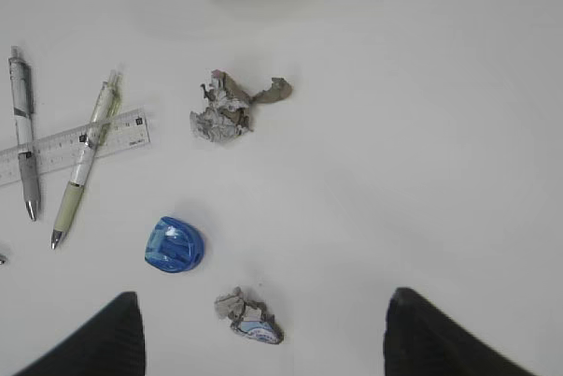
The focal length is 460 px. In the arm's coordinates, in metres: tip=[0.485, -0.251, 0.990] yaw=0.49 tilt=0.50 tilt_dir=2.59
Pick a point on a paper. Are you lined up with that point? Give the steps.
Paper: at (223, 121)
Spot straight below the gripper: (334, 241)
Offset right in the picture ≈ -0.079 m
Offset up in the picture ≈ 0.088 m
Picture right, in the arm's axes = (cos(yaw), sin(yaw)) = (cos(0.49), sin(0.49)) = (0.882, 0.471)
Picture up, in the arm's axes = (-sin(yaw), cos(yaw)) = (-0.471, 0.882)
Move = offset right × picture right + offset up × picture up = -0.079 × (0.882, 0.471) + 0.088 × (-0.471, 0.882) = (-0.111, 0.040) m
Goal = tip + move = (0.485, -0.251) + (-0.111, 0.040) = (0.374, -0.211) m
Distance to move = √((-0.111)² + 0.040²) = 0.118 m
Lined up (within 0.02 m)? 0.118 ≥ 0.02, so no
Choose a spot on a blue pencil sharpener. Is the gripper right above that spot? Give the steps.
Blue pencil sharpener: at (175, 245)
Spot straight below the gripper: (334, 241)
Offset right in the picture ≈ -0.111 m
Offset up in the picture ≈ -0.003 m
Picture right, in the arm's axes = (cos(yaw), sin(yaw)) = (cos(0.49), sin(0.49)) = (0.882, 0.471)
Picture up, in the arm's axes = (-sin(yaw), cos(yaw)) = (-0.471, 0.882)
Move = offset right × picture right + offset up × picture up = -0.111 × (0.882, 0.471) + (-0.003) × (-0.471, 0.882) = (-0.096, -0.055) m
Goal = tip + move = (0.485, -0.251) + (-0.096, -0.055) = (0.389, -0.306) m
Distance to move = √((-0.096)² + (-0.055)²) = 0.111 m
Lined up (within 0.02 m)? 0.111 ≥ 0.02, so no
